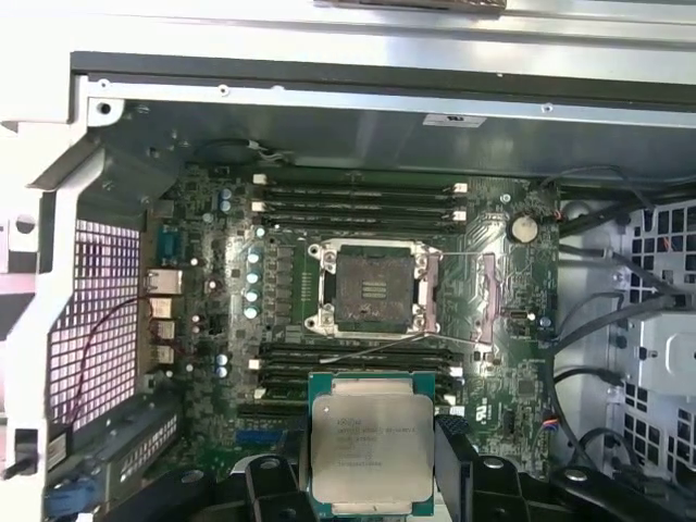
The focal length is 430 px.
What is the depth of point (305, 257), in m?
0.332
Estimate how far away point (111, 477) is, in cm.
22.2
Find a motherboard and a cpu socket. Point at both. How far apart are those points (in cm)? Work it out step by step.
Motherboard: at (312, 269), depth ≈ 33.2 cm
Cpu socket: at (377, 283), depth ≈ 33.0 cm
Difference in the image plane ≈ 5.1 cm
Depth difference = 33.2 − 33.0 = 0.2 cm
Distance = √(difference in the image plane² + depth difference²) = √(5.1² + 0.2²) = 5.1 cm
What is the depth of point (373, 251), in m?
0.331
